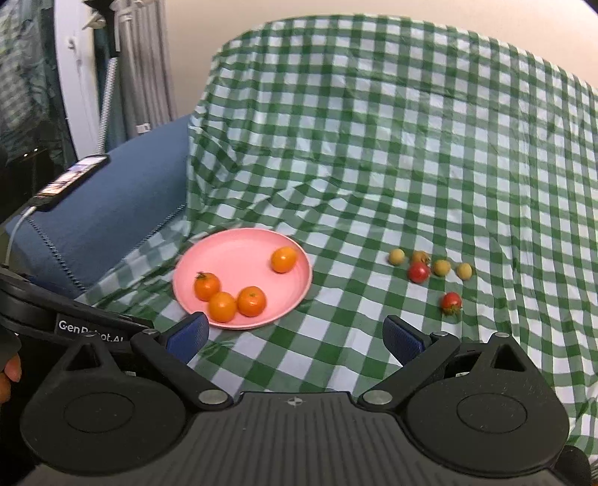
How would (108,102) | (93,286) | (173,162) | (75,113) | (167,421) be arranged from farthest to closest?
1. (75,113)
2. (108,102)
3. (173,162)
4. (93,286)
5. (167,421)

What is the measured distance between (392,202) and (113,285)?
54.0 cm

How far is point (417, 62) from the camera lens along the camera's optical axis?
20.23 inches

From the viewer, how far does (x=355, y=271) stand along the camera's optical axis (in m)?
0.42

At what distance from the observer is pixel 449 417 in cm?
4.5

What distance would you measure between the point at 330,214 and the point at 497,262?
34.0 centimetres

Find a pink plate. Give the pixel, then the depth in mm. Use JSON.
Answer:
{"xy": [232, 251], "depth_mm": 446}

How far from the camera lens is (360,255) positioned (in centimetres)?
45.5

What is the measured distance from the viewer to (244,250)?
44.8 centimetres

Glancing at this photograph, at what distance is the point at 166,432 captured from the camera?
0.04m

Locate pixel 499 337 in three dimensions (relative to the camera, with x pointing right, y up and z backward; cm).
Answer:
(7.2, -3.1, -7.7)

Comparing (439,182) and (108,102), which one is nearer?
(439,182)

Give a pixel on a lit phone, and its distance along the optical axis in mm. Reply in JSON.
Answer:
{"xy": [69, 180], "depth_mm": 319}

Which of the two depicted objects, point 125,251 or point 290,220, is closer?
point 125,251

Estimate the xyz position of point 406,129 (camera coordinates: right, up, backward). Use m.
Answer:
(0.252, 0.280, -0.573)

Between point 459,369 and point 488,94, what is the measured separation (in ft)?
2.34

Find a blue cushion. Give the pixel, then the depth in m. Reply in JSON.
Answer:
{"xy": [112, 209], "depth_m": 0.353}

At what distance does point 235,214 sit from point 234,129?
23.0 cm

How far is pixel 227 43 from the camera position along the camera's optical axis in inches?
24.01

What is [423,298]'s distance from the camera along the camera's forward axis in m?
0.38
